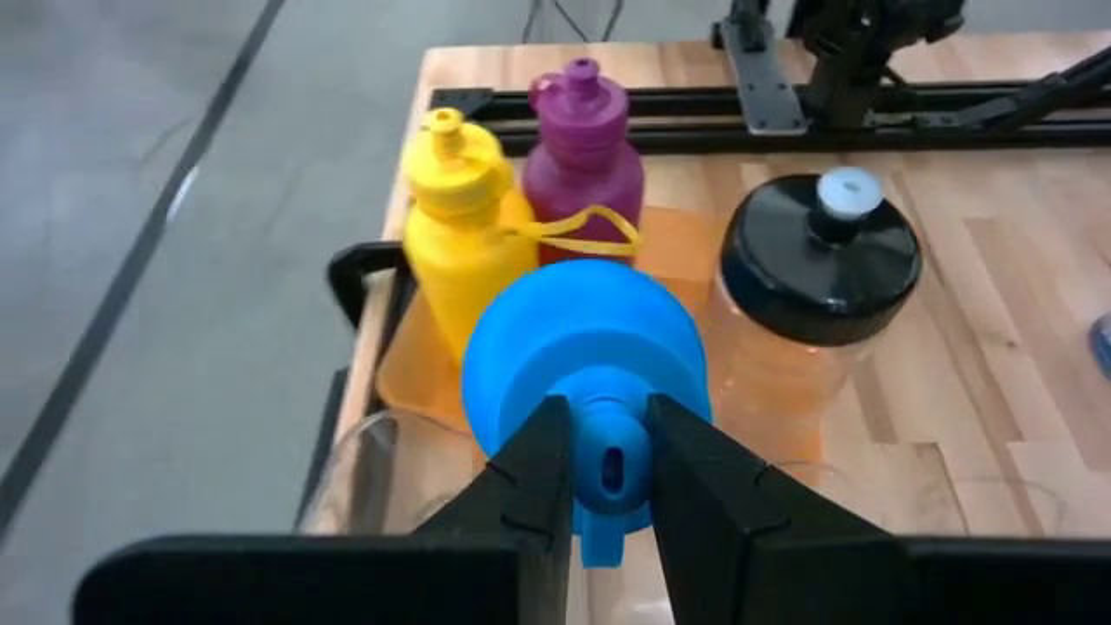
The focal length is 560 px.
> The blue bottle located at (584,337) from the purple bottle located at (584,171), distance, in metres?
0.211 m
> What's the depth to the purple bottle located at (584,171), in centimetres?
30.3 cm
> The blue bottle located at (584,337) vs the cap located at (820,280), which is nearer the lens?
the blue bottle
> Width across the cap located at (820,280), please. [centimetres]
6.3 cm
